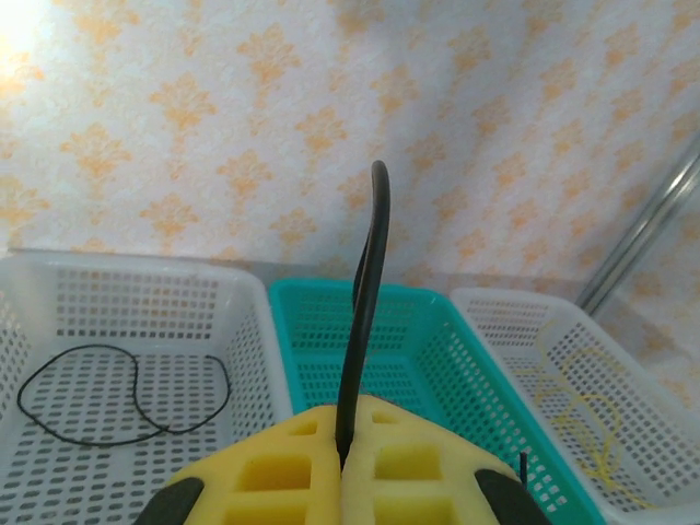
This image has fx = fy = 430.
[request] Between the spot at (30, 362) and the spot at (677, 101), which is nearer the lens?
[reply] The spot at (30, 362) is closer to the camera.
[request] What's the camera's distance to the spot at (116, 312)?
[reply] It's 0.480 metres away.
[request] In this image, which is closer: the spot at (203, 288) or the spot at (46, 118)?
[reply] Looks like the spot at (46, 118).
